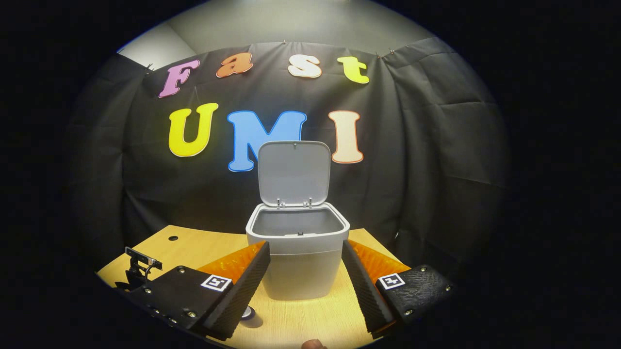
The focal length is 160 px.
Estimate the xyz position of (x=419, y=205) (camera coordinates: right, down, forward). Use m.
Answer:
(0.610, 0.168, 0.671)

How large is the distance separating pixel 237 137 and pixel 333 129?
432 millimetres

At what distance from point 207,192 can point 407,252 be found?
1194 mm

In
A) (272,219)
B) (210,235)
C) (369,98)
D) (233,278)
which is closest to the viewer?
(233,278)

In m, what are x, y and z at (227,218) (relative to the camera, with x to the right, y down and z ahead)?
(-0.385, 0.220, 0.653)

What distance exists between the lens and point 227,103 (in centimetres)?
57.9

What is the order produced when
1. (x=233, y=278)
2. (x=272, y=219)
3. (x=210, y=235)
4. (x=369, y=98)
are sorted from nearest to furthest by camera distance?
(x=233, y=278) < (x=272, y=219) < (x=210, y=235) < (x=369, y=98)

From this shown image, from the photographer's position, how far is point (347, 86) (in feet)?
2.154

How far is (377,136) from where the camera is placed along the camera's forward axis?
0.721 m

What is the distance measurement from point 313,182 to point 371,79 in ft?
2.586

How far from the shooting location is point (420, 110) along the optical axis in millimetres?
573

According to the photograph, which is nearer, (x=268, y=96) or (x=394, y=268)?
(x=394, y=268)

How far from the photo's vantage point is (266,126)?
0.627m

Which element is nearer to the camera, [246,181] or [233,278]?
[233,278]

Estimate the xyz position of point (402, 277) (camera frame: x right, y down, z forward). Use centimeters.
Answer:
(5.6, 6.6, 6.0)

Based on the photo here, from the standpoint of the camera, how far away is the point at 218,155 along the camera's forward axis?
23.89 inches

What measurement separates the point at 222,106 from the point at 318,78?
494mm

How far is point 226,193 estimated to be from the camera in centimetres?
63.7

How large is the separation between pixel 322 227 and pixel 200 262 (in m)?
0.474

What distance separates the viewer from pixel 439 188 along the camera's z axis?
1.828ft

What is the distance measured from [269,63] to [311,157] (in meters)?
0.677

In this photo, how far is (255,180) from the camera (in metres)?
0.652

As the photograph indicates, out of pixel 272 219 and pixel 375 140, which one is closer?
pixel 272 219
